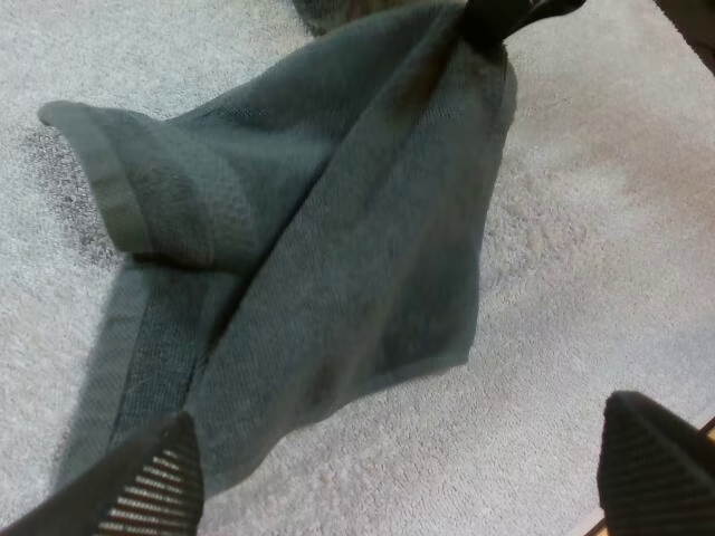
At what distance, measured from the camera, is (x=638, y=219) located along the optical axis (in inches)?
20.47

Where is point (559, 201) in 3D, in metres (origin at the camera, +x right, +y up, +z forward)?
(0.135, 0.058, 0.497)

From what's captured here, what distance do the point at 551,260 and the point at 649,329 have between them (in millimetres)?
84

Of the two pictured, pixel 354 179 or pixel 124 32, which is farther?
pixel 124 32

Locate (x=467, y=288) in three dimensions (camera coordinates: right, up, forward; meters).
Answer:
(0.057, -0.005, 0.410)

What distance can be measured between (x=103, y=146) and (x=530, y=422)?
0.280m

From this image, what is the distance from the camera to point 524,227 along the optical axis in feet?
1.552

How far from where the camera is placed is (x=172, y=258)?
333 millimetres

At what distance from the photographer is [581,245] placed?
19.14 inches

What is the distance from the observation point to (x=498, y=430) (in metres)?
0.397

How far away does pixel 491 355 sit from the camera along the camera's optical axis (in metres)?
0.418

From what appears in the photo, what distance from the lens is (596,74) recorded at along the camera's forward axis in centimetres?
57.6

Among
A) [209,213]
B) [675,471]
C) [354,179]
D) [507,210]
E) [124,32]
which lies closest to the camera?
[675,471]

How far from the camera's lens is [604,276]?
1.581 ft

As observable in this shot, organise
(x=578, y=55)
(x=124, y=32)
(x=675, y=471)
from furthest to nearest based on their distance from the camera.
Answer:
(x=578, y=55)
(x=124, y=32)
(x=675, y=471)

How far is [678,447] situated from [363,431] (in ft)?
0.968

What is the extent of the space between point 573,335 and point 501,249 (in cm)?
7.4

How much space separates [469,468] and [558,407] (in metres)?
0.077

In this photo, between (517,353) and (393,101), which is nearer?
(393,101)

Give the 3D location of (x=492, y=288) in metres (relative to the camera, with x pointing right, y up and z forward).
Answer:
(0.077, -0.005, 0.440)

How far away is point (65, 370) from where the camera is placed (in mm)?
323

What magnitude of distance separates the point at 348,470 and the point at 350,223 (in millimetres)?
128

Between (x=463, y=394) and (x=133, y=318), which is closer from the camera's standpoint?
(x=133, y=318)
